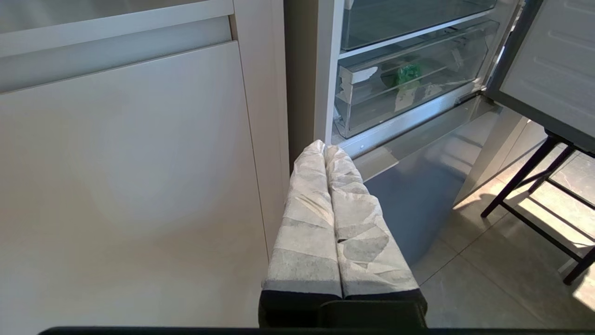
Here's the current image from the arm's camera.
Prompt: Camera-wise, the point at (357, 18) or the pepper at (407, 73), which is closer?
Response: the point at (357, 18)

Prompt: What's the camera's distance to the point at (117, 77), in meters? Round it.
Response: roughly 0.33 m

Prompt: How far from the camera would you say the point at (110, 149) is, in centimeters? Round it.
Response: roughly 37 cm

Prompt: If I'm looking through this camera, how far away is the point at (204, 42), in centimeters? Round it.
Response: roughly 37 cm

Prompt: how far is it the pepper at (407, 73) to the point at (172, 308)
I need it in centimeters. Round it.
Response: roughly 68 cm

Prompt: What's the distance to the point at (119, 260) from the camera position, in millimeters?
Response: roughly 480 mm

